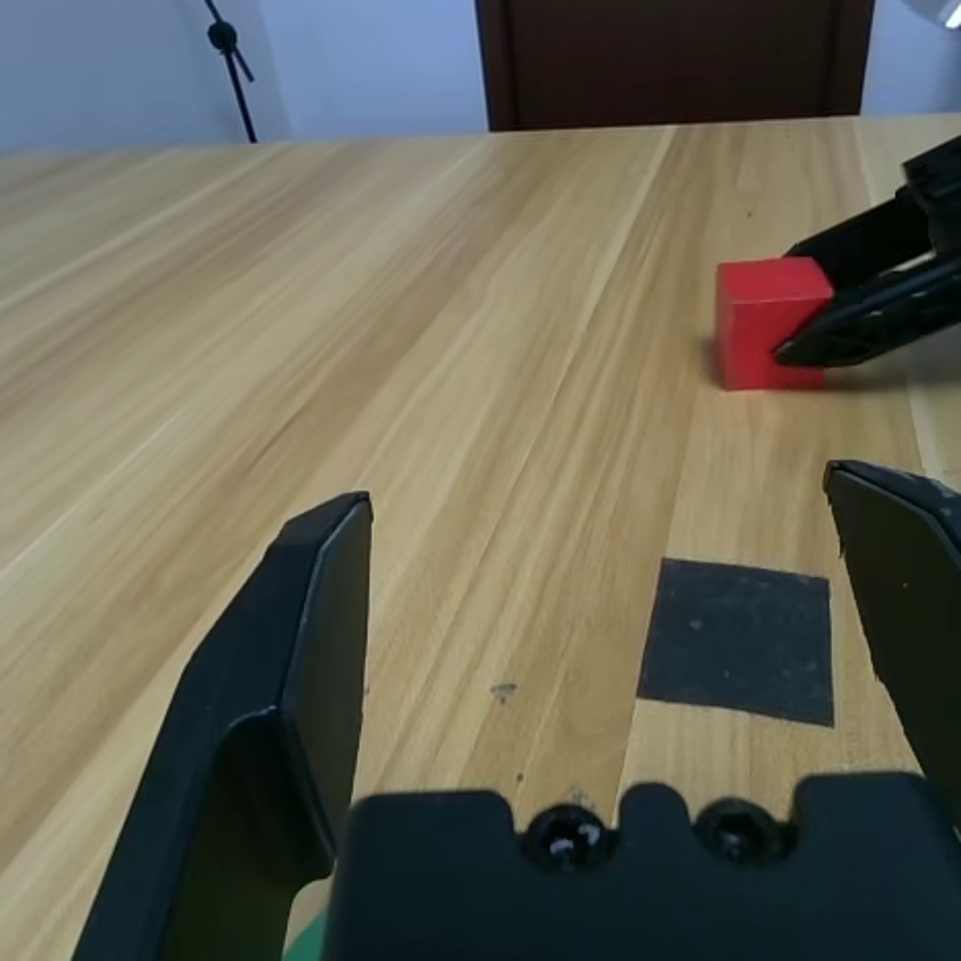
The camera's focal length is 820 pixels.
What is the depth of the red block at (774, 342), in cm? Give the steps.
True span ≈ 5.3 cm
Edges: (774, 259), (774, 389)
Span in pixels = 389 − 259 = 130 px
Depth = focal length × true span / span in pixels = 820 × 5.3 / 130 = 33.4 cm
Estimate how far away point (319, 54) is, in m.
1.760
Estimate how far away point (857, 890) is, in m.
0.054
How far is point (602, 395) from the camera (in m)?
0.336
